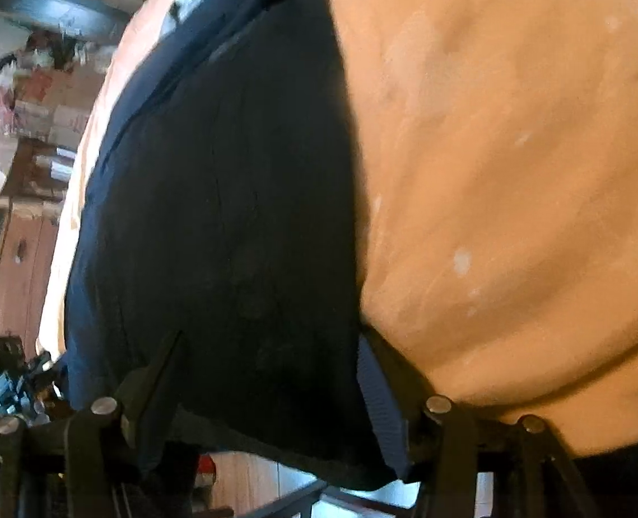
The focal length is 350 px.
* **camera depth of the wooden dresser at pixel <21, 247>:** 1144 mm
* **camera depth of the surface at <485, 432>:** 69 mm
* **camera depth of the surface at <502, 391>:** 80 mm
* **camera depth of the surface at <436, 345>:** 94 mm
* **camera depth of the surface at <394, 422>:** 75 mm
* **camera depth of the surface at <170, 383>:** 88 mm
